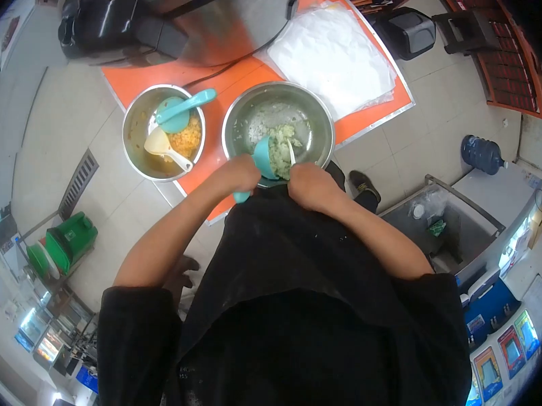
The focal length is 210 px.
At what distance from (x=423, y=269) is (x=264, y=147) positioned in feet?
1.235

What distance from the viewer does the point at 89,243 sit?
1.578 metres

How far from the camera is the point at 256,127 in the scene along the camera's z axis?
1.563 ft

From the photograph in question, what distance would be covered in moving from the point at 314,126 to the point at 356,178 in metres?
0.948

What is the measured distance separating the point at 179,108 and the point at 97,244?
2.148 metres

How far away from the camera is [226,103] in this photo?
0.451 metres

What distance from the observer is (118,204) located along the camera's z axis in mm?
1432

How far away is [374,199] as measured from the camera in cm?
125.4

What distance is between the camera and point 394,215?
1346 mm

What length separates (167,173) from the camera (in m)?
0.491

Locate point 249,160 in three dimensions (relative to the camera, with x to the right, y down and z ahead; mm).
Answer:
(-37, -73, 355)

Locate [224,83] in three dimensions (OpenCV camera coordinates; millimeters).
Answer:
(-107, -289, 434)

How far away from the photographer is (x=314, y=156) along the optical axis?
468 mm

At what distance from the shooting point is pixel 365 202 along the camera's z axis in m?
1.233

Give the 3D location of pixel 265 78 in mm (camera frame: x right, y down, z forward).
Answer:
(-7, -290, 423)

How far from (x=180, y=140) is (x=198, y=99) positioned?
0.140 metres
